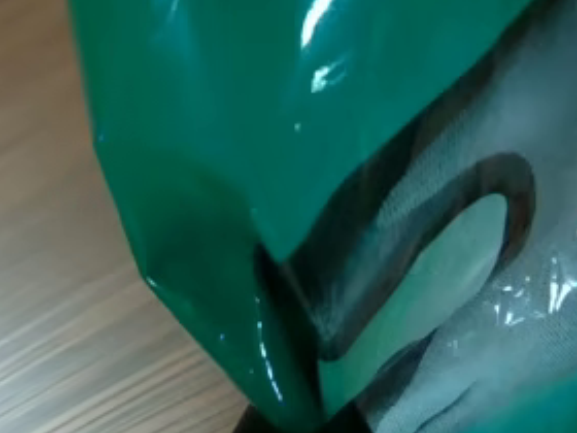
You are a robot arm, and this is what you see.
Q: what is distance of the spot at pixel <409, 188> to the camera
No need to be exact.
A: 16 cm from the camera.
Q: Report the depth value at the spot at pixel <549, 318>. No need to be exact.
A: 16 cm, roughly.
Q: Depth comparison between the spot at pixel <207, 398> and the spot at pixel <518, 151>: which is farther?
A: The spot at pixel <207, 398>, it's more distant.
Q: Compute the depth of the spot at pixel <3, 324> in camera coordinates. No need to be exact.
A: 19 cm.
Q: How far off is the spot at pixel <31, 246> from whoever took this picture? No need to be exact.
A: The depth is 19 cm.
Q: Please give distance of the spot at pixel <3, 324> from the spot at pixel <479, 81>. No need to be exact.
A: Around 14 cm.
